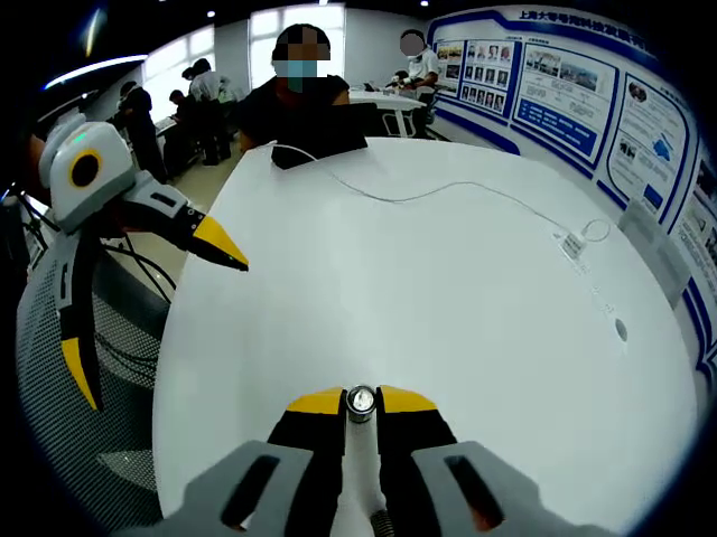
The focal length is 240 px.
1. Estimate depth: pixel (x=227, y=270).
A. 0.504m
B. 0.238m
B
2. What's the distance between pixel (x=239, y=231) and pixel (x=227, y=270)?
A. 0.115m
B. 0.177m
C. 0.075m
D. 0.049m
C
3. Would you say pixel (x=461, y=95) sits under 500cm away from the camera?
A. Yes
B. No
A
